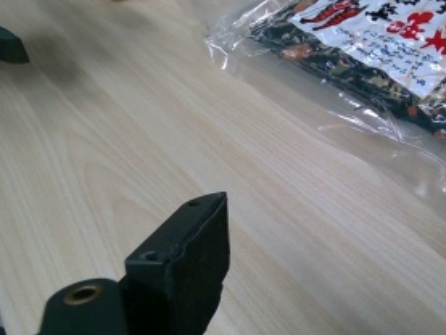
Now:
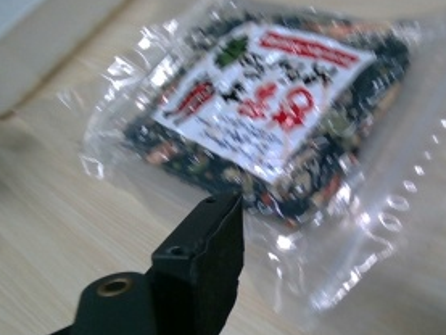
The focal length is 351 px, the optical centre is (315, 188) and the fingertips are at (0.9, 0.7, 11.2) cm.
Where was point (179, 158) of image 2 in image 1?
[316, 59]
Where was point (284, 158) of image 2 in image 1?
[438, 78]
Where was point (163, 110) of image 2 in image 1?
[300, 16]
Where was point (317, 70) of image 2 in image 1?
out of view
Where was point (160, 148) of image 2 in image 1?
[294, 48]
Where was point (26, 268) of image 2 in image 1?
[133, 128]
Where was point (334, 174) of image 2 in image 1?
out of view
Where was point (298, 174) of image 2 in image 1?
out of view
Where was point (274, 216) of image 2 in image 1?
[422, 126]
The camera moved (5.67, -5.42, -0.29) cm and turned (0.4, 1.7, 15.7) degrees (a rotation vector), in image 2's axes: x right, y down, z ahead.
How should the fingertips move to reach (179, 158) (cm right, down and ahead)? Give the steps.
In image 1: (316, 59)
Lens distortion: small
With the camera's turn undone = (316, 59) rotated by (-0.4, -1.7, -15.7) degrees = (271, 67)
Parallax in x = 271 − 179 = 92 px
Pixels from centre = 271 − 315 = -44 px
Depth = (focal length × move right − pixels from centre × move ahead) / parallax = (351 × 5.67 − (-44) × (-0.29)) / 92 = (1990.17 − 12.76) / 92 = 1977.41 / 92 = 21.5 cm
Right of the camera = (x − centre x) × depth / focal length = (179 − 315) × 21.5 / 351 = -8.3 cm
Down from the camera = (y − centre y) × depth / focal length = (158 − 188) × 21.5 / 351 = -1.8 cm
Offset = (right, down, depth) − fingertips = (-8.3, -1.8, 21.5) − (0.9, 0.7, 11.2) = (-9.2, -2.5, 10.3) cm
Between the fingers? no
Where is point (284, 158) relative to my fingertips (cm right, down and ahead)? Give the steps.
In image 1: (438, 78)
Lens distortion: small
With the camera's turn undone = (438, 78) rotated by (-0.4, -1.7, -15.7) degrees = (393, 54)
Parallax in x = 393 − 284 = 109 px
Pixels from centre = 393 − 315 = 78 px
Depth = (focal length × move right − pixels from centre × move ahead) / parallax = (351 × 5.67 − 78 × (-0.29)) / 109 = (1990.17 − (-22.62)) / 109 = 2012.79 / 109 = 18.5 cm
Right of the camera = (x − centre x) × depth / focal length = (284 − 315) × 18.5 / 351 = -1.6 cm
Down from the camera = (y − centre y) × depth / focal length = (158 − 188) × 18.5 / 351 = -1.6 cm
Offset = (right, down, depth) − fingertips = (-1.6, -1.6, 18.5) − (0.9, 0.7, 11.2) = (-2.5, -2.3, 7.3) cm
Between the fingers? no
